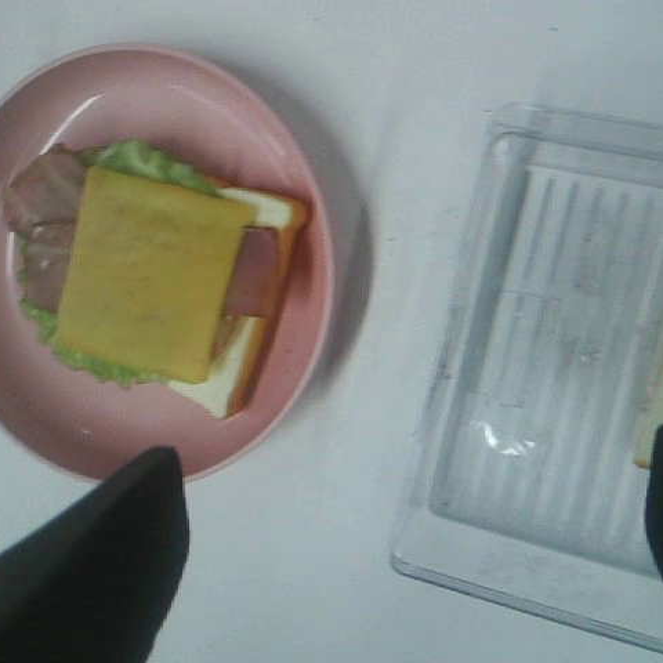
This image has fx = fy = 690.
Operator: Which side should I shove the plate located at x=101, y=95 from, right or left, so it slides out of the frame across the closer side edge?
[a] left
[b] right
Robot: b
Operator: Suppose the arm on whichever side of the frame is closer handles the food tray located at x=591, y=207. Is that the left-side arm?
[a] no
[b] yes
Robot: a
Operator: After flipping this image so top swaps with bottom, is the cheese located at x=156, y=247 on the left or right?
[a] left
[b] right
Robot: a
